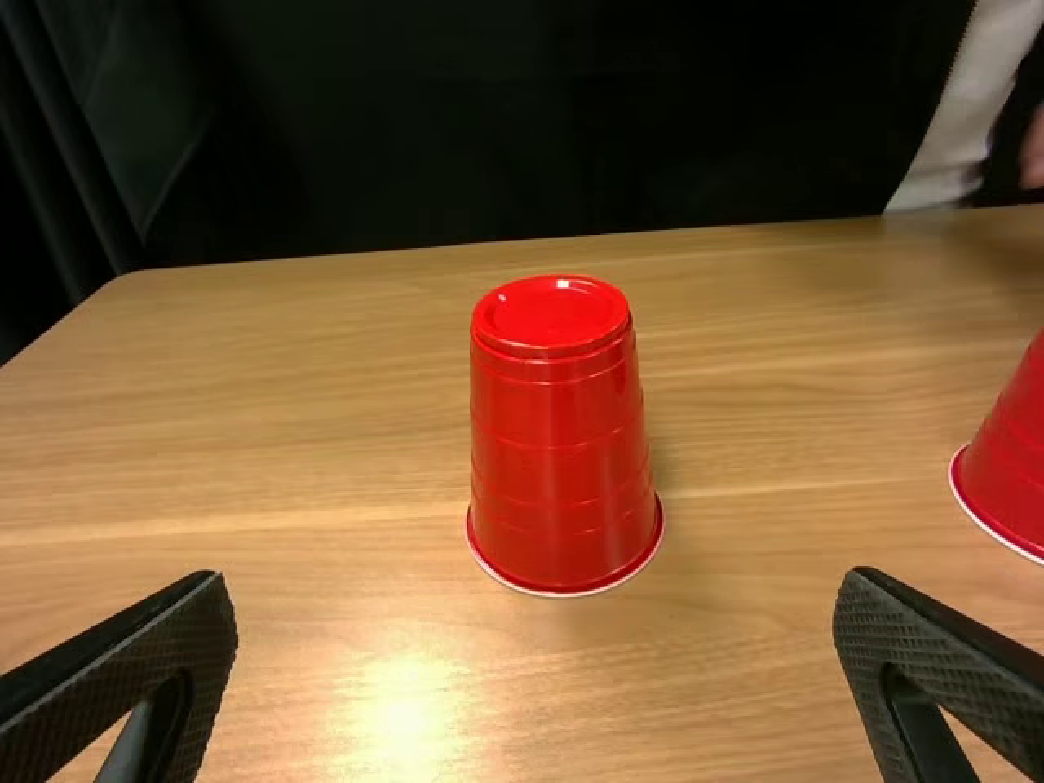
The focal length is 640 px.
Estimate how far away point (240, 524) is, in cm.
32.2
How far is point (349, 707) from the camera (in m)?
0.238
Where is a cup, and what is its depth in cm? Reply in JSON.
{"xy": [563, 514], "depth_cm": 25.6}
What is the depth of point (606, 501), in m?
0.258
